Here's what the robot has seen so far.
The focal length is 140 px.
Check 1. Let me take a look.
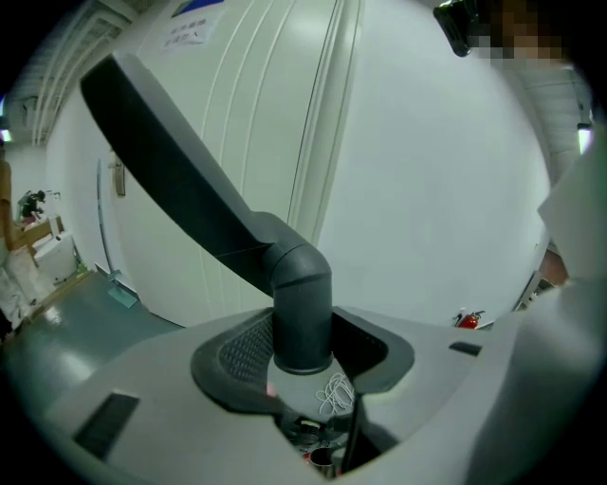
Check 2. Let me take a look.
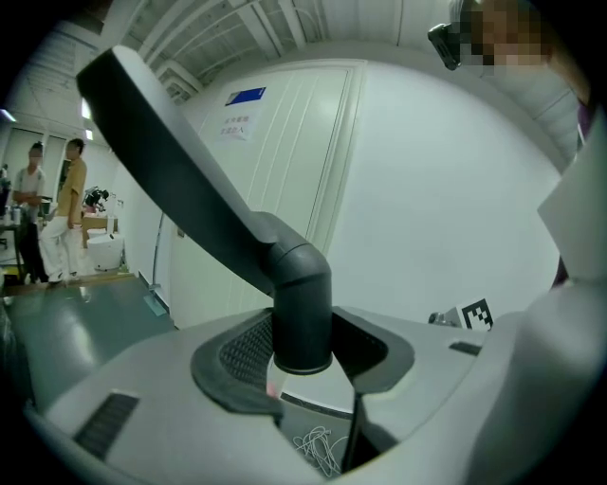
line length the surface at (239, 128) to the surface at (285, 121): 289 millimetres
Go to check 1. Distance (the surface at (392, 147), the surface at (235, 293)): 809 millimetres
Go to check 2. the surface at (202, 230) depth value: 67 millimetres
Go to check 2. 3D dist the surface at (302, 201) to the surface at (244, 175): 344 millimetres
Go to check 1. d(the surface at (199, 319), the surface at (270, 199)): 786 millimetres
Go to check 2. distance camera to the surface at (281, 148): 617 millimetres
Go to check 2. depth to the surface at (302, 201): 601 millimetres
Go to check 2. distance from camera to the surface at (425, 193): 465 millimetres
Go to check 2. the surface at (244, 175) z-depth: 665 millimetres
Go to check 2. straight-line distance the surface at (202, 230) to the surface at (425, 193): 705 millimetres
